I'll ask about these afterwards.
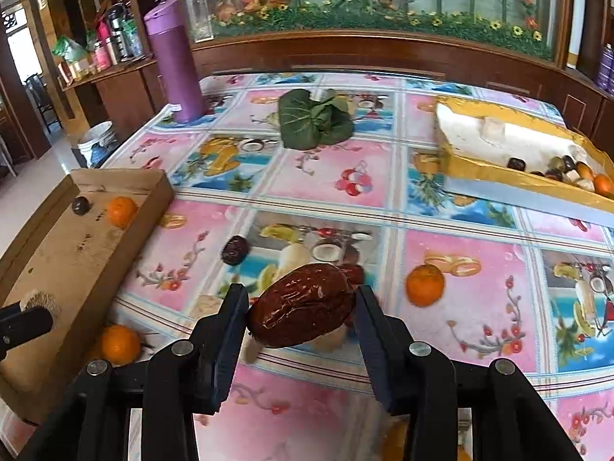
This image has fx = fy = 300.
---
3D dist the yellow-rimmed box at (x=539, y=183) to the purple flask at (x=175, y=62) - 53.2 centimeters
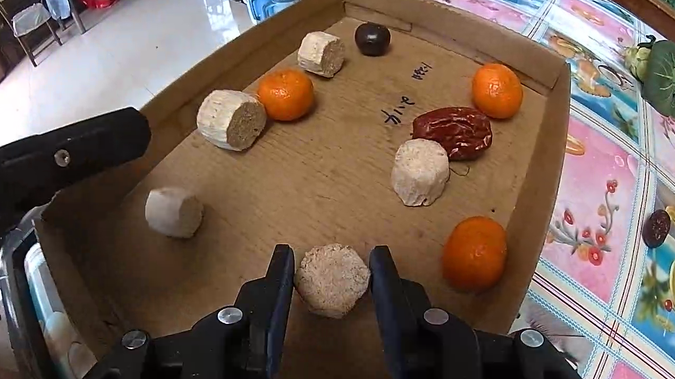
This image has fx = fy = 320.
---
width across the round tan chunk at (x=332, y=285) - 2.6 centimeters
